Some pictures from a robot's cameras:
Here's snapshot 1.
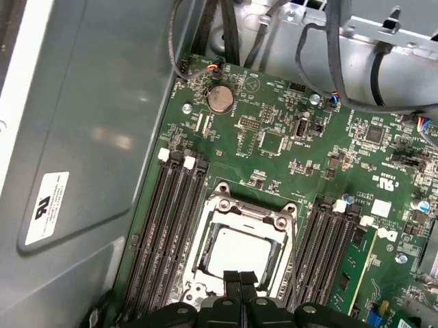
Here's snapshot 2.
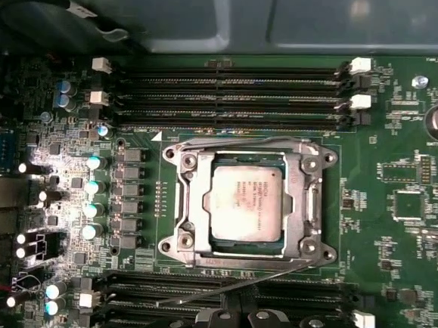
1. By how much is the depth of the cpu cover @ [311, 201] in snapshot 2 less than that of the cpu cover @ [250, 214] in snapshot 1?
0.042 meters
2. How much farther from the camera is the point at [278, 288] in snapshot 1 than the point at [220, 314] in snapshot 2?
0.107 meters
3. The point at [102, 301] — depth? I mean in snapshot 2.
0.165 meters
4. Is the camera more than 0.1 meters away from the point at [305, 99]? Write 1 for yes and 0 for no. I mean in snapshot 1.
1
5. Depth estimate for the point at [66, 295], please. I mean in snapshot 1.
0.159 meters
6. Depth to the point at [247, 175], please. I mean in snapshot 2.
0.170 meters
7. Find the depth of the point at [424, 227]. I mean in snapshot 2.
0.169 meters
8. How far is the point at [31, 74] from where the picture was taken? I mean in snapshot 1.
0.072 meters
